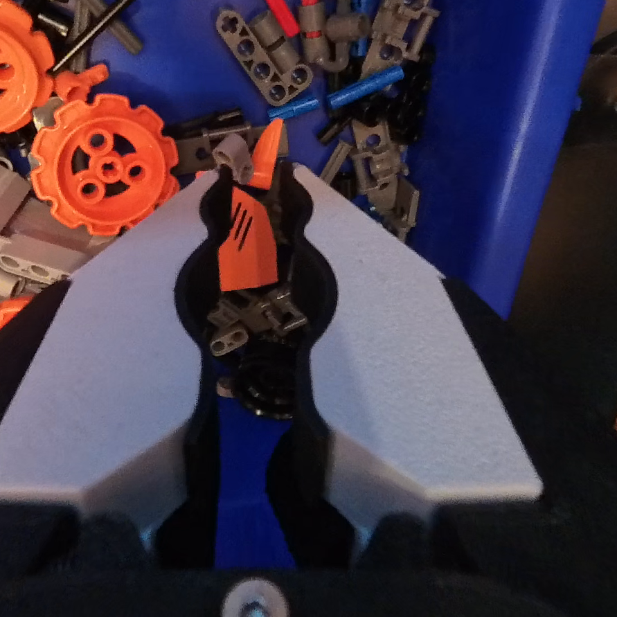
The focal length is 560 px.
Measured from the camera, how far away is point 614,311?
0.24m

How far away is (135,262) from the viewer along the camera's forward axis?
0.10 m

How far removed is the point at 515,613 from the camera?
5.6cm

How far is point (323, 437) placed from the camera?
0.239 feet

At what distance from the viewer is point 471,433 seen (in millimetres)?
75

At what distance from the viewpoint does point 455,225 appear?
6.62 inches

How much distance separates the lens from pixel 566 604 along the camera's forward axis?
0.06 metres

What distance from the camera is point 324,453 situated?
7.4cm

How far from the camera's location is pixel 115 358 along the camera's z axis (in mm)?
79
